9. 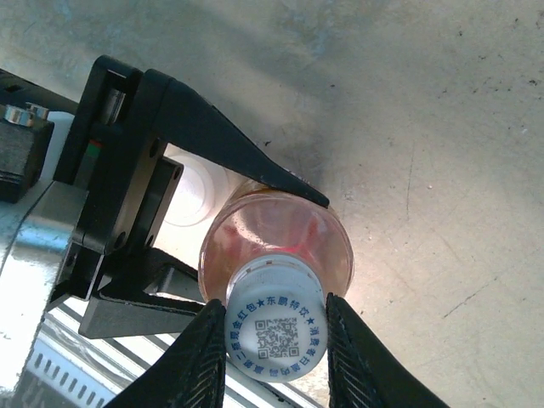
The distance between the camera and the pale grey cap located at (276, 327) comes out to 9.1 centimeters.
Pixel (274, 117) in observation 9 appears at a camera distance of 26.8 centimeters.
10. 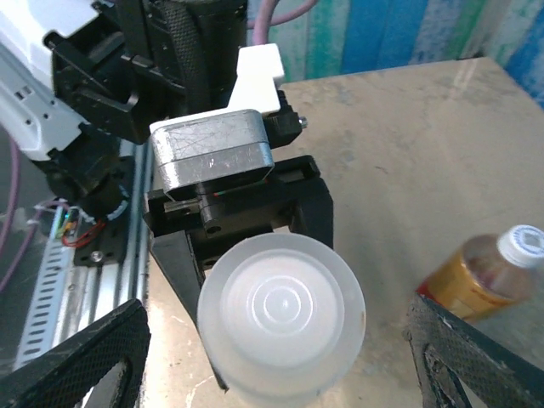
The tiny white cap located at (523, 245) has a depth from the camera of 25.2 centimeters.
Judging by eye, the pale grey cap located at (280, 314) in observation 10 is 11.1 centimeters from the camera.
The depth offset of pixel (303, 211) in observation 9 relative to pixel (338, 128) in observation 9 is -12.5 centimeters.
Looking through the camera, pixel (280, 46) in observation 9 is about 26.0 centimeters away.
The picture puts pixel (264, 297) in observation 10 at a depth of 11.4 centimeters.
